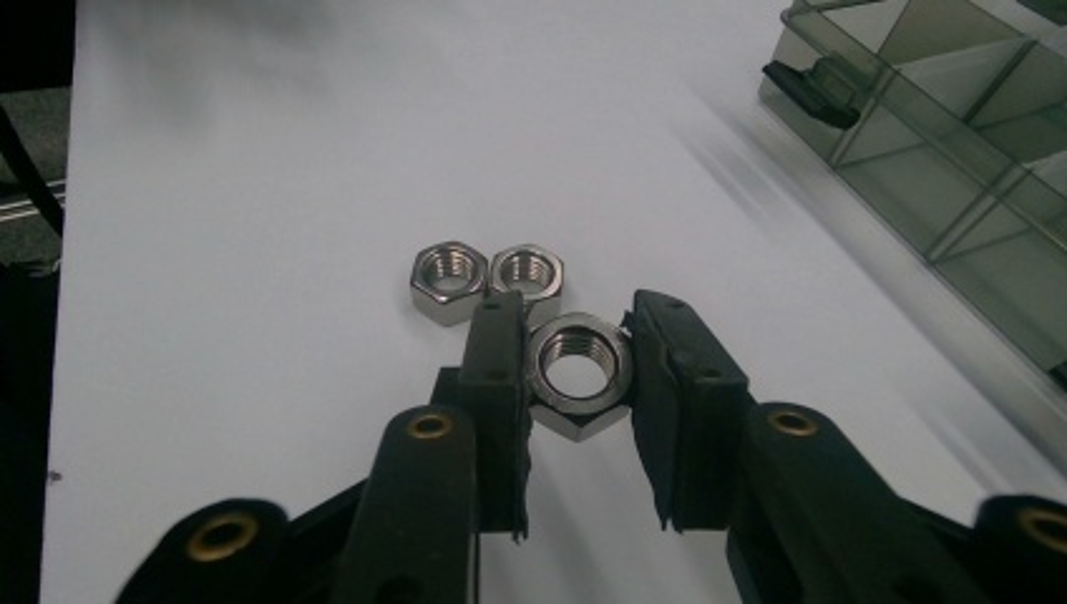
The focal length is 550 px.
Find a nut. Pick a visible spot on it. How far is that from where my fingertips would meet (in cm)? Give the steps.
Where the fingertips would meet: pixel (576, 334), depth ~ 11.2 cm
Nut: pixel (449, 270), depth ~ 16.0 cm
Ahead = object depth - fingertip depth = 16.0 - 11.2 = 4.8 cm
Right of the fingertips ~ -3.3 cm
Down from the fingertips ~ -1.6 cm
Distance = sqrt(ahead**2 + right**2 + down**2) = sqrt(4.8**2 + (-3.3)**2 + (-1.6)**2) = 6.0 cm
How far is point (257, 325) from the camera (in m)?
0.15
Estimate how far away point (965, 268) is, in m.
0.17
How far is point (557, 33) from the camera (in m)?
0.25
